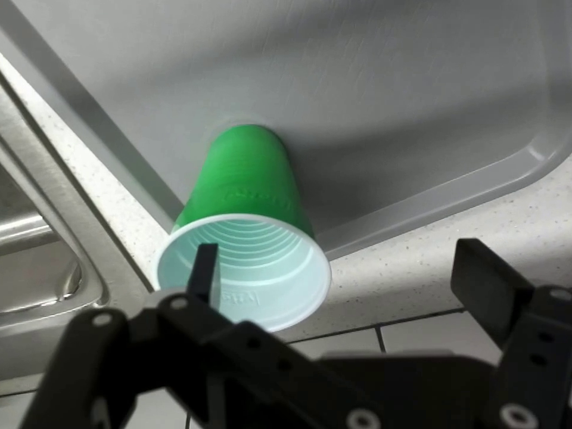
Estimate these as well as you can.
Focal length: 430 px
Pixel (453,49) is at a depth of 277 millimeters.
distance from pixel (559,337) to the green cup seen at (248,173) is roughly 170 millimeters
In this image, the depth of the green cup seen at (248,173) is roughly 237 millimeters.
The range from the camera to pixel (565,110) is 300 millimeters.
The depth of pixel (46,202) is 335 millimeters.
